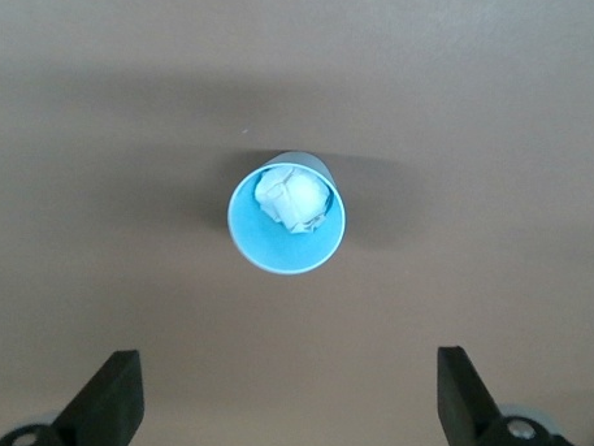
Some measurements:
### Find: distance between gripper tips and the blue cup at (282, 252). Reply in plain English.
Straight-line range from the fingertips to the blue cup at (282, 252): 7.8 inches.

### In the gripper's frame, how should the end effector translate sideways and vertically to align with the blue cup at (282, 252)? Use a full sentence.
The sideways and vertical offset from the gripper's axis to the blue cup at (282, 252) is 0.7 inches to the left and 0.9 inches down.

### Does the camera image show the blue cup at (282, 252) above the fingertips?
Yes.

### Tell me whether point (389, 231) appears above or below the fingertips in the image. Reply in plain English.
In the image, point (389, 231) is above the fingertips.

